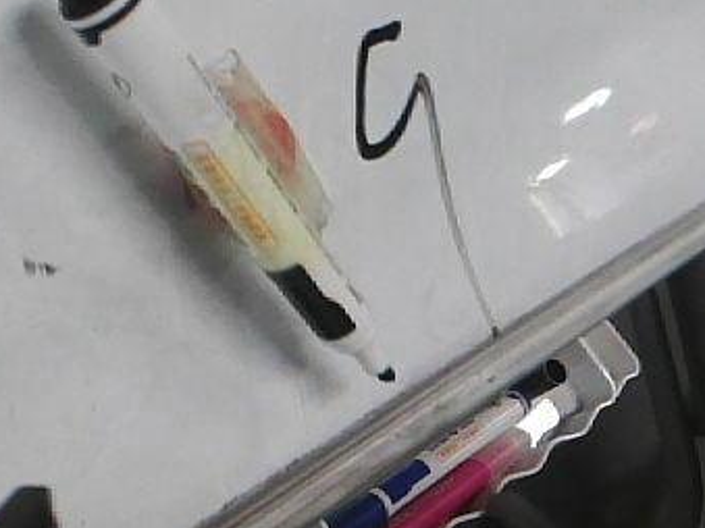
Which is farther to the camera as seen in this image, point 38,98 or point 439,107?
point 439,107

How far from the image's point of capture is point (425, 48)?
0.275 metres

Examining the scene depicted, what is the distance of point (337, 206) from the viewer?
0.868 feet

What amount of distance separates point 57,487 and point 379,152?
0.387 feet

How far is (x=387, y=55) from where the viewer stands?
10.44 inches

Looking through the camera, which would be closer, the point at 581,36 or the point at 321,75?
the point at 321,75

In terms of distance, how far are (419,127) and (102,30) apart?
4.61 inches

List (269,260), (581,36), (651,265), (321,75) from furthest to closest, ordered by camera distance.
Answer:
(651,265)
(581,36)
(321,75)
(269,260)

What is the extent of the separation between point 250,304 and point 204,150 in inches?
2.18

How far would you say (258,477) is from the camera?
26.3 centimetres

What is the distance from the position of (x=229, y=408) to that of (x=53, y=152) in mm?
83

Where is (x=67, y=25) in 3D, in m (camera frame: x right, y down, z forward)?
(-0.055, -0.046, 0.194)

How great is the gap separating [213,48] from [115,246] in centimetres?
4.8

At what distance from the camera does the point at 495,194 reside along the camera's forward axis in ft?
1.036

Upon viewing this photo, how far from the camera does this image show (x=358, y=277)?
0.277 meters

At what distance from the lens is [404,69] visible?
271mm

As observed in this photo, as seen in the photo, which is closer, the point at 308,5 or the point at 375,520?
the point at 308,5

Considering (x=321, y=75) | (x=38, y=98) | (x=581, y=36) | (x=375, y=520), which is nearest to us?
(x=38, y=98)

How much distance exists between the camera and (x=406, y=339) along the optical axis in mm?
299

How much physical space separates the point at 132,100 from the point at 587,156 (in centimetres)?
19.5

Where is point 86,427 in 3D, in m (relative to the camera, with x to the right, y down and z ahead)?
(-0.058, 0.036, 0.220)

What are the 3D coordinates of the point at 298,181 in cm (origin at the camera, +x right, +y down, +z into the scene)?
(-1.3, -1.9, 24.2)

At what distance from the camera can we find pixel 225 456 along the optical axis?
0.253 m
